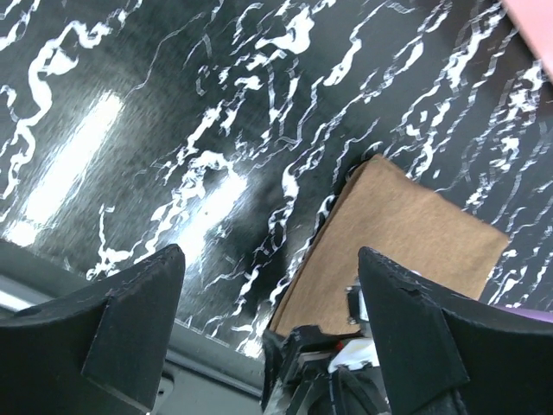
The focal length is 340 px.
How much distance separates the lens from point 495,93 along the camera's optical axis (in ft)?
1.282

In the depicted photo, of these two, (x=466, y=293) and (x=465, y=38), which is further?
(x=466, y=293)

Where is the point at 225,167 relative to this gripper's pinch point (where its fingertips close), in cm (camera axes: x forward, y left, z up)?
(16.4, 4.7, 6.0)

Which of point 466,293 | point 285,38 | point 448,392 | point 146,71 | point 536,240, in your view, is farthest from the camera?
point 536,240

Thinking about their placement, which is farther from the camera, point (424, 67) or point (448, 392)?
point (424, 67)

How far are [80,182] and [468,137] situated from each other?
410 mm

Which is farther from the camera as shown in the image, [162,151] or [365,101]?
[365,101]

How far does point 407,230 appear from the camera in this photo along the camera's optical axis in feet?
1.243

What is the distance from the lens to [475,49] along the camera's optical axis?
36.9 cm

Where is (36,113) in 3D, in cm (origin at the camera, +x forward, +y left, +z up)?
(25.9, 18.7, 7.5)

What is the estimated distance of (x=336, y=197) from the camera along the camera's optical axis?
0.356m

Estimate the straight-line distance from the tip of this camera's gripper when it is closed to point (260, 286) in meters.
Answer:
0.212

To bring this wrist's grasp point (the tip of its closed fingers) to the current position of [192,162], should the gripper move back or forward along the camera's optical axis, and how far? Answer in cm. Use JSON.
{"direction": "forward", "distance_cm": 15.4}

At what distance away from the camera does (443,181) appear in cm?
39.6

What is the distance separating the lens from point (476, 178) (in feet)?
1.347

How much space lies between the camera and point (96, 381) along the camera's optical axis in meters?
0.076

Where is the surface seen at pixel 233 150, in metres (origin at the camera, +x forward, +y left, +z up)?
(0.313, 0.041, 0.055)

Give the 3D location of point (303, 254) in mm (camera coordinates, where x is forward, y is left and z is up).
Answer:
(359, -28, -47)

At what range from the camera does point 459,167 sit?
398 mm

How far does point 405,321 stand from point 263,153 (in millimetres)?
247

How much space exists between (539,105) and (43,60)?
531 millimetres

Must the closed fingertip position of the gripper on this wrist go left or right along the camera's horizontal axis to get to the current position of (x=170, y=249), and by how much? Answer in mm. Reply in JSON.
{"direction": "left", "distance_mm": 40}

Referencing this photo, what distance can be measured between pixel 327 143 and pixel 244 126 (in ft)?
0.283

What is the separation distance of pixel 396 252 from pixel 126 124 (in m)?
0.306

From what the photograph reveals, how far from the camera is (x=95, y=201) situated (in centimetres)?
28.6

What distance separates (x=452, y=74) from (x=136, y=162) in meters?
0.341

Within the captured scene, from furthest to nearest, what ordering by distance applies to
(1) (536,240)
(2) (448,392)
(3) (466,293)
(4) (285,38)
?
(1) (536,240)
(3) (466,293)
(4) (285,38)
(2) (448,392)
